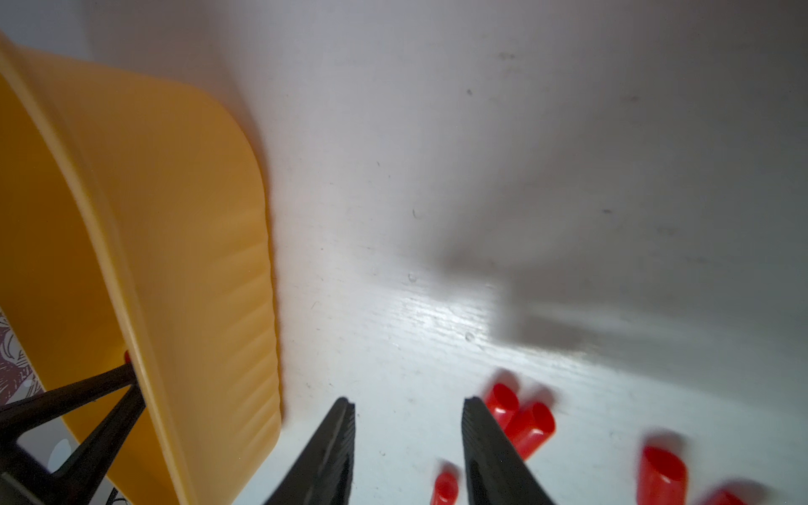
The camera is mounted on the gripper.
Q1. Would the box near (174, 218) remain out ahead of the end effector after it moves 4 centimeters forward?
A1. no

Q2. how do i move the hand so it points straight at the box near (174, 218), left/right and up/down
Use centimeters. Leave out the unit. Use signs: + is right and up.
A2. (-7.4, 5.6)

